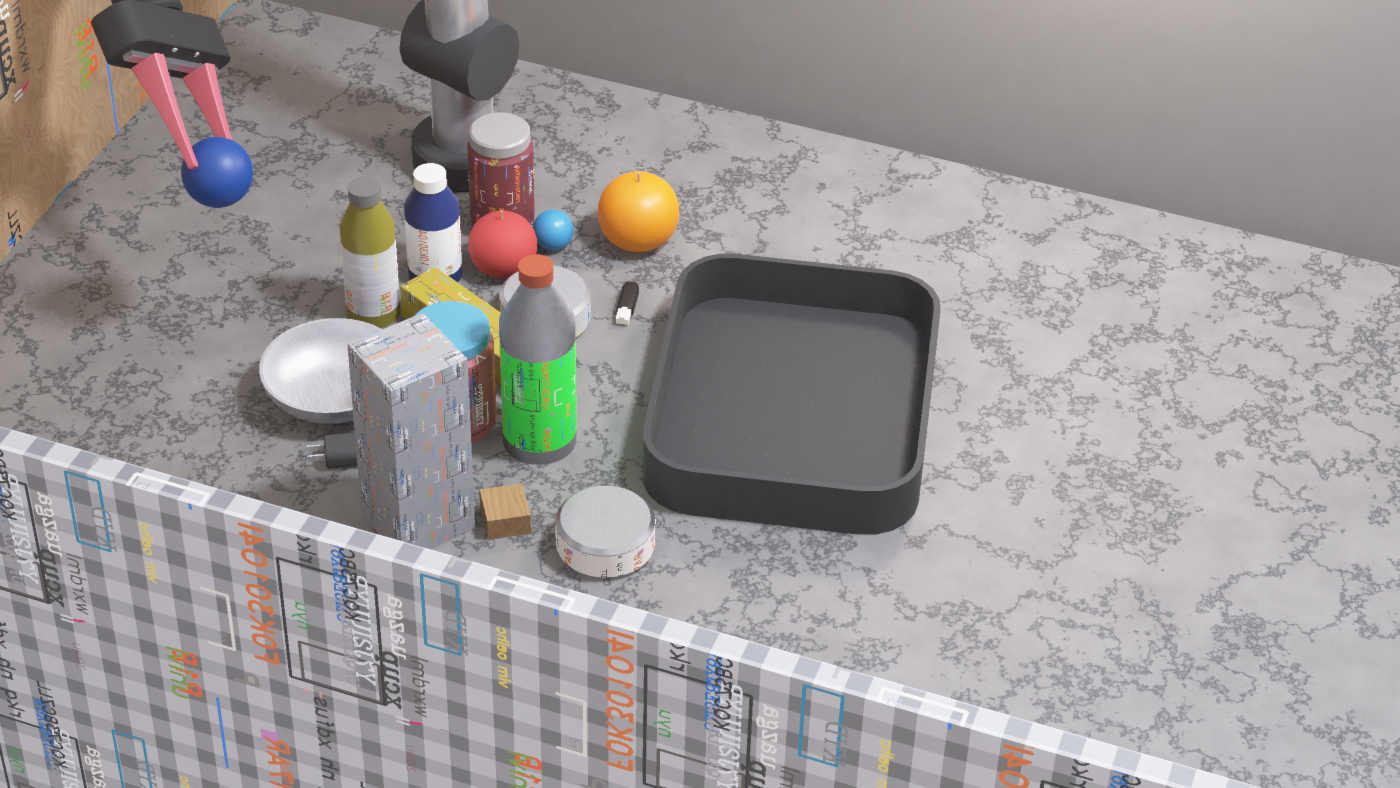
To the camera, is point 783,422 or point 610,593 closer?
point 610,593

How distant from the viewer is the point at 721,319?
8.344 feet

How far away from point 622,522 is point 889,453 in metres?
0.270

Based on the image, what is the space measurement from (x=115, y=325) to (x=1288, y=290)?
1.118m

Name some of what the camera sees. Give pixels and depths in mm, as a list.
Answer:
- bottle [369,256]: 2468 mm
- bowl [313,369]: 2473 mm

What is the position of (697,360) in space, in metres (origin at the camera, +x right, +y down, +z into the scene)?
(-0.002, -0.031, 2.499)

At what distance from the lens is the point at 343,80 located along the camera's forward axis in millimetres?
2823

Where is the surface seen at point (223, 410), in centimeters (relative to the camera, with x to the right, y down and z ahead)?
(-43.1, 1.5, 243.7)

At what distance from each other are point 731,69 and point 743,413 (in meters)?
0.537

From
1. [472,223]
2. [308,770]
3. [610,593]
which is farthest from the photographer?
[472,223]

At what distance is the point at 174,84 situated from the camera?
2811 mm

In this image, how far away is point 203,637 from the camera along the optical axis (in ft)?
6.379

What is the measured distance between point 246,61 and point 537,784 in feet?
3.873

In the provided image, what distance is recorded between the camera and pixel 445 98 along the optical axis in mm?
2636

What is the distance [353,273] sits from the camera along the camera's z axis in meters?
2.485

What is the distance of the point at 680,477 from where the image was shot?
2.323 metres

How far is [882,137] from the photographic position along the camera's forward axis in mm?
2830

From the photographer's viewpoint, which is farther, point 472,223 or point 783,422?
point 472,223
